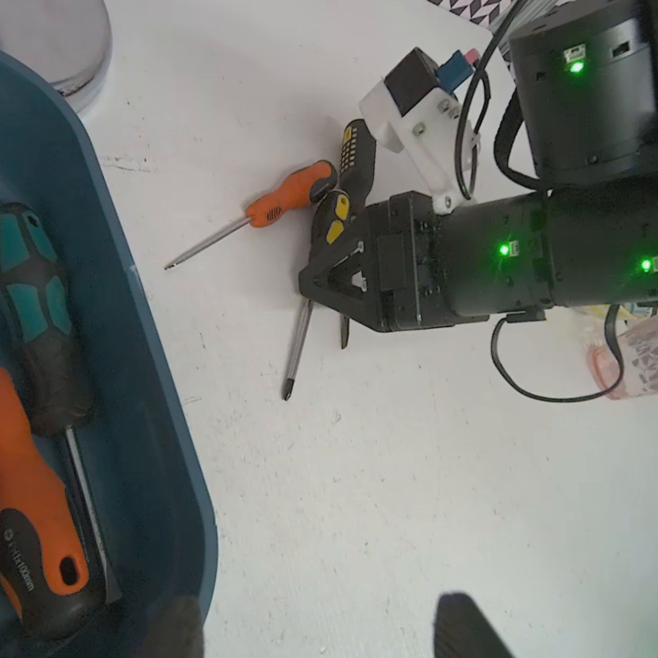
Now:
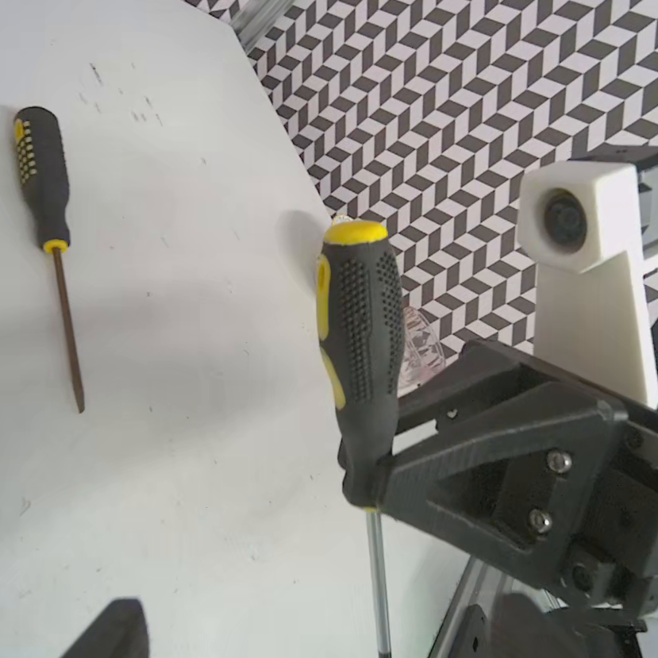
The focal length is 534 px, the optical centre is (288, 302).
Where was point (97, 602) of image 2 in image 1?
[377, 500]
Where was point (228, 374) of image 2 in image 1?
[479, 351]
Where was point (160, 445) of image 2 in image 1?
[423, 396]
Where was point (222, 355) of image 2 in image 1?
[474, 333]
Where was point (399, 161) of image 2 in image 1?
out of view
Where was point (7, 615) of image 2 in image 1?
[322, 486]
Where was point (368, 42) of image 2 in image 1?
hidden
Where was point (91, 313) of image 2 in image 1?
hidden
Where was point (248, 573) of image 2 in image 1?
[489, 523]
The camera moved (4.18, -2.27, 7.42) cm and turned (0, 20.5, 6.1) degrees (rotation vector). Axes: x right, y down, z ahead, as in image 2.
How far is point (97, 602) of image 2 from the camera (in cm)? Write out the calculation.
Same point in image 1: (377, 500)
Lens distortion: small, but non-square pixels can throw off triangulation
Estimated depth ≈ 26.5 cm
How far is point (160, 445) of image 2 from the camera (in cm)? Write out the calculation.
Same point in image 1: (423, 396)
Lens distortion: small, but non-square pixels can throw off triangulation
Estimated depth ≈ 33.7 cm
